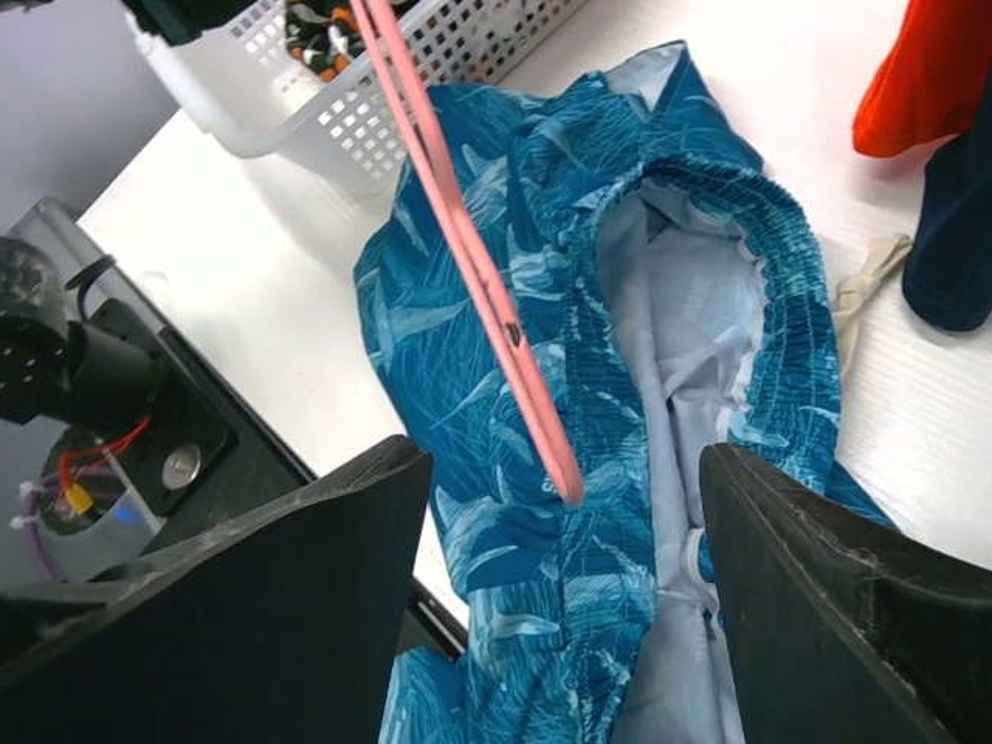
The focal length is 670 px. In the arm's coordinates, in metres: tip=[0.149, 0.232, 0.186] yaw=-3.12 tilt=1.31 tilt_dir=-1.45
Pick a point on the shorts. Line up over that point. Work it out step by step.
Shorts: at (447, 341)
Going straight down, the gripper lands at: (689, 551)
Offset right in the picture ~ -0.127 m
Offset up in the picture ~ 0.120 m
Picture right, in the arm's axes = (cos(yaw), sin(yaw)) = (cos(-3.12), sin(-3.12)) = (-1.000, -0.022)
Picture up, in the arm's axes = (-sin(yaw), cos(yaw)) = (0.022, -1.000)
Move = offset right * picture right + offset up * picture up = -0.127 * (-1.000, -0.022) + 0.120 * (0.022, -1.000) = (0.130, -0.117) m
New position = tip + move = (0.149, 0.232) + (0.130, -0.117) = (0.279, 0.115) m
Length of the move = sqrt(0.130**2 + (-0.117)**2) = 0.175 m
Lined up before the move (within 0.02 m)? 0.175 >= 0.02, so no
